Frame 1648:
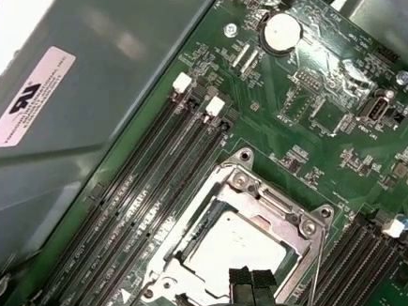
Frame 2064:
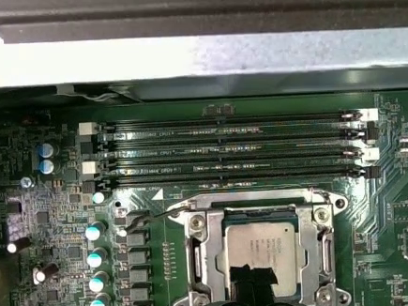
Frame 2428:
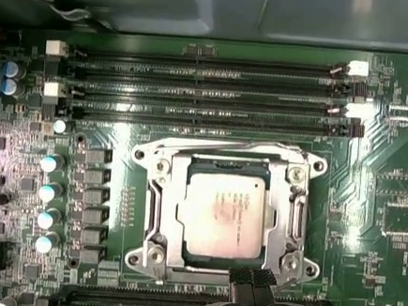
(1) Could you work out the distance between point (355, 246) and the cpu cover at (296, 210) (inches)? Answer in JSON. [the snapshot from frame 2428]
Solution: {"answer_in": 1.5}
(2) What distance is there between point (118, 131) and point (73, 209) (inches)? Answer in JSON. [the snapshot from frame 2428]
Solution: {"answer_in": 1.9}
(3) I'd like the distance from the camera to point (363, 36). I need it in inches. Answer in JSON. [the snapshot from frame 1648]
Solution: {"answer_in": 7.9}
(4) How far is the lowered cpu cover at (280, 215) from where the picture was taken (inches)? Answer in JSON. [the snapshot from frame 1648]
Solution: {"answer_in": 7.9}
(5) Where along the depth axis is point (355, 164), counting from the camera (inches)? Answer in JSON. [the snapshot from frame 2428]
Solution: {"answer_in": 7.6}
